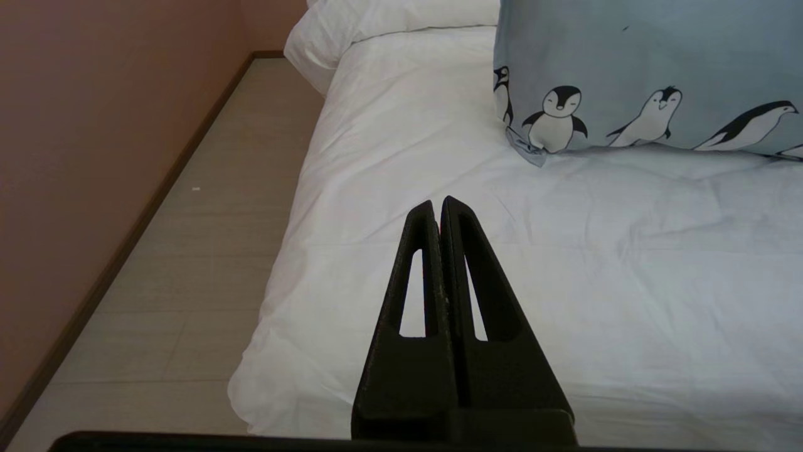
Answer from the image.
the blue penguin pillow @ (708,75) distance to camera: 0.457 m
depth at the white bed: 0.413 m
